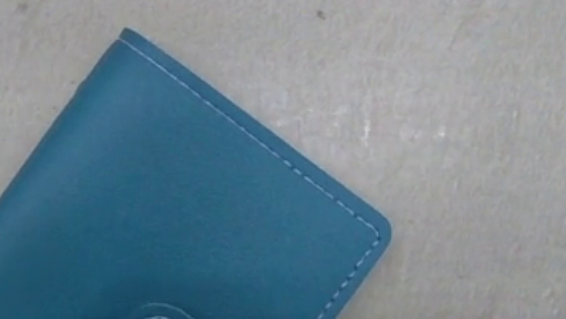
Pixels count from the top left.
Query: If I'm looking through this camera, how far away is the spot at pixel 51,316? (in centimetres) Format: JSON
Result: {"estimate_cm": 14.4}
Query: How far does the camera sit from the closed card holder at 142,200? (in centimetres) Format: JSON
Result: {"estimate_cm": 14.9}
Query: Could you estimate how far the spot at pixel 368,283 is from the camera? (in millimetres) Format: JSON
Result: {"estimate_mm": 167}
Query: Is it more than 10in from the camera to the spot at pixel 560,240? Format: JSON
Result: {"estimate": false}
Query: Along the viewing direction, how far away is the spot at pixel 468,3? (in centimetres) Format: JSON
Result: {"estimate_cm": 17.3}
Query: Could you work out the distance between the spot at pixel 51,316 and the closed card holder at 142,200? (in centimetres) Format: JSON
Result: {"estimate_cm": 3.3}
